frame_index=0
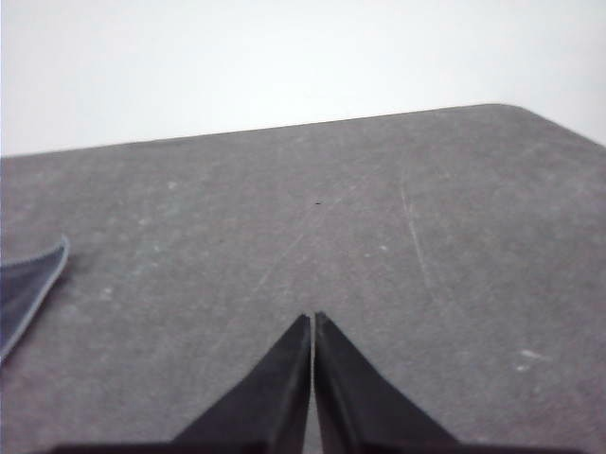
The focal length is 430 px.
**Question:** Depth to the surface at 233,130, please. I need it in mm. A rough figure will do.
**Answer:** 697 mm

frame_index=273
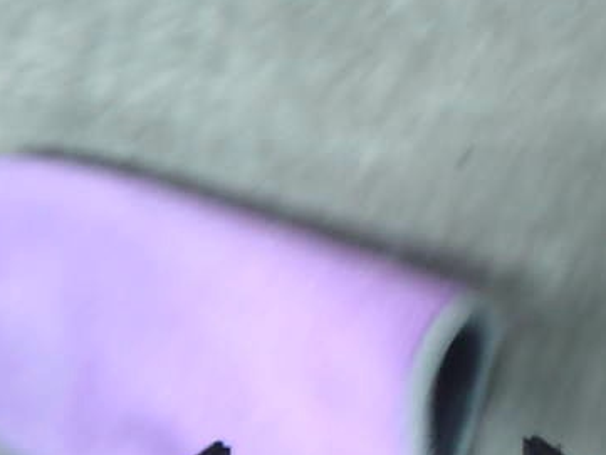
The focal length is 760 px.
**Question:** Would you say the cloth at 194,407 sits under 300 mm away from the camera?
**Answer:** Yes

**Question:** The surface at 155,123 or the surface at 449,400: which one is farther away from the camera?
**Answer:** The surface at 155,123

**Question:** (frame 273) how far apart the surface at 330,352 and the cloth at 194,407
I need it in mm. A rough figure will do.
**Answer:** 63 mm

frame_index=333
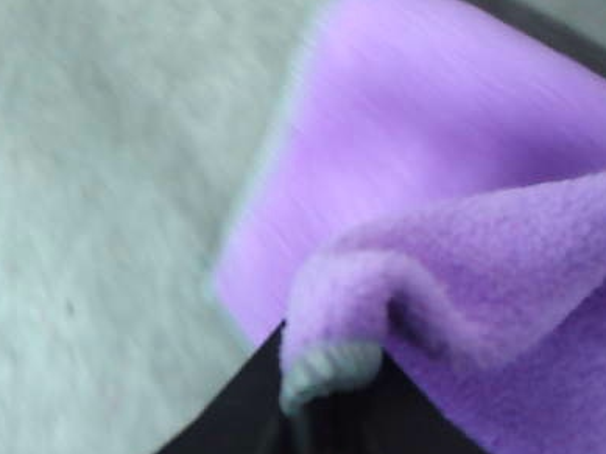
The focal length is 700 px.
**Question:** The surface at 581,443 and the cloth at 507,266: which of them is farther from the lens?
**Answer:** The surface at 581,443

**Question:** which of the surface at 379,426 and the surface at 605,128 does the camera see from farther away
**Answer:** The surface at 605,128

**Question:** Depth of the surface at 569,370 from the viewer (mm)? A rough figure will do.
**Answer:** 138 mm

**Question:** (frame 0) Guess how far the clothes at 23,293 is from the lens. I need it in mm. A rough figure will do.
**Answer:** 357 mm

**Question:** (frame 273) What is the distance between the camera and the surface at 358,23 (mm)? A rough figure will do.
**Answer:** 224 mm

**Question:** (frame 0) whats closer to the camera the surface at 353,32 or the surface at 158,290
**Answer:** The surface at 158,290

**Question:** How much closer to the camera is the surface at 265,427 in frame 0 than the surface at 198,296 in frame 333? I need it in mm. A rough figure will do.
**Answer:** 159 mm

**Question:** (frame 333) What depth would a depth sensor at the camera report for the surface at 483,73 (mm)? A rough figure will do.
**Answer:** 156 mm

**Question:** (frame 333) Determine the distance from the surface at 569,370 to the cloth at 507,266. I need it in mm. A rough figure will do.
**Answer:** 37 mm

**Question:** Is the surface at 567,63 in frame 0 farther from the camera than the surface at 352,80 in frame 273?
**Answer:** Yes

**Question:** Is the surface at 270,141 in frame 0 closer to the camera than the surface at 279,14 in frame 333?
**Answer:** No

